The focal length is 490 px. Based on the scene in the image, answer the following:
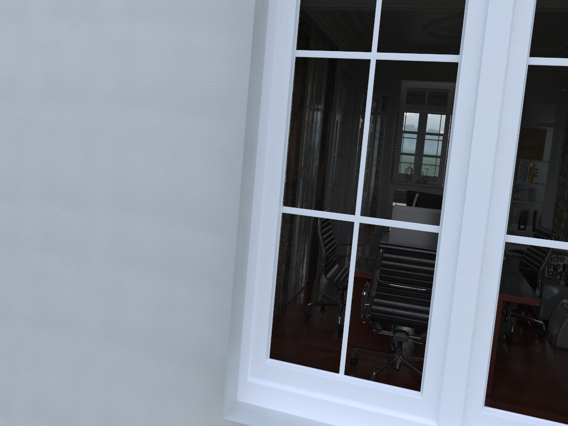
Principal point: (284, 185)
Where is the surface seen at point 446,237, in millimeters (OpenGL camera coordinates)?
(520, -167, -1569)

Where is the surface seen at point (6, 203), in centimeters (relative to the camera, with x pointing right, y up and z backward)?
(-127, -8, -224)

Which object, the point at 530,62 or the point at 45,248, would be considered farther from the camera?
the point at 45,248

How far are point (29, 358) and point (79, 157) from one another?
3.20 feet

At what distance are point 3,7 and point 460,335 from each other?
7.52 ft

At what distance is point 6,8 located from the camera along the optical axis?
2.18 metres

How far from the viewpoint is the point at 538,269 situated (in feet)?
15.0

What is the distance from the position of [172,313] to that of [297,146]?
109 inches

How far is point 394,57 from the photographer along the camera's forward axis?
161 centimetres

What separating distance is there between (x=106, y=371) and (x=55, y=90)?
124 cm

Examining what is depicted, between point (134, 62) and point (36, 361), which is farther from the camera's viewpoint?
point (36, 361)

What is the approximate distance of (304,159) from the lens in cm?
506

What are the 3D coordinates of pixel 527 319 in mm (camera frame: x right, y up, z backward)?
(2362, -1304, -4770)

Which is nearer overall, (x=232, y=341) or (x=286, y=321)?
(x=232, y=341)

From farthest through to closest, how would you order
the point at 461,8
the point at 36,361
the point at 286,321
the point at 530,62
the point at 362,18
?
the point at 362,18 > the point at 286,321 > the point at 461,8 > the point at 36,361 > the point at 530,62

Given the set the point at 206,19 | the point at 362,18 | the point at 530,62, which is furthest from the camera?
the point at 362,18

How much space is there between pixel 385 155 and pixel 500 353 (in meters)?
3.48

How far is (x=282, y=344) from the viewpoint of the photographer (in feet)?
13.2

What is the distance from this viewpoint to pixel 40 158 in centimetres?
217

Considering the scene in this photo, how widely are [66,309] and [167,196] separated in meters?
0.73

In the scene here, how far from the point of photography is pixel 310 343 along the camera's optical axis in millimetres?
4070

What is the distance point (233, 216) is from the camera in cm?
191

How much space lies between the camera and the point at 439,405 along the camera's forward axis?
1.60 meters
